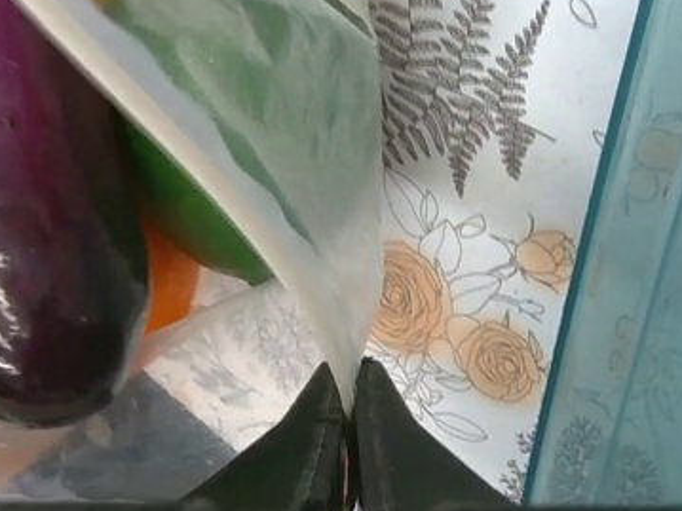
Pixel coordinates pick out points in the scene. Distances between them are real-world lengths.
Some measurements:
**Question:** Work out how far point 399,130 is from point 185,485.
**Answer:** 216 millimeters

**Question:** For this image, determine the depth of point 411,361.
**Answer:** 258 millimeters

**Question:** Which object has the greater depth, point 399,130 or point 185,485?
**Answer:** Point 185,485

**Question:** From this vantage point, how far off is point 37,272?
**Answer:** 135 millimeters

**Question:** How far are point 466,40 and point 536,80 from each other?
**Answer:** 25 millimeters

